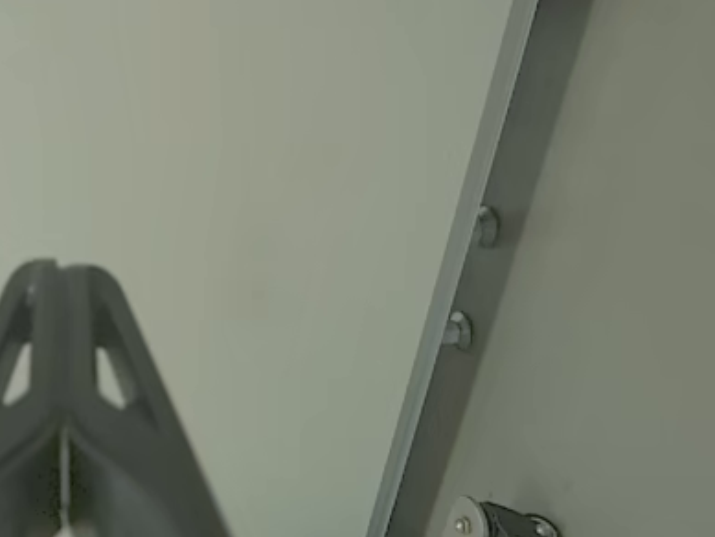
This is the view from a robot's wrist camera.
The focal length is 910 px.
pixel (258, 199) depth: 75.3 centimeters.
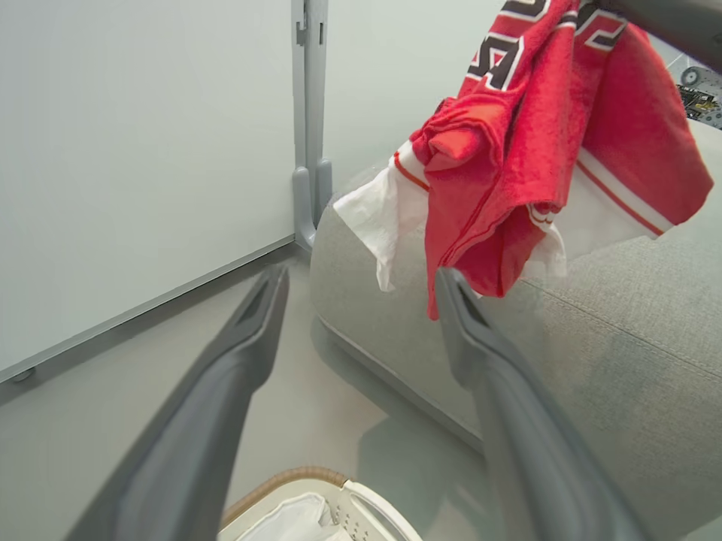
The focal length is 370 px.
pixel (544, 294) depth: 37.6 centimeters.
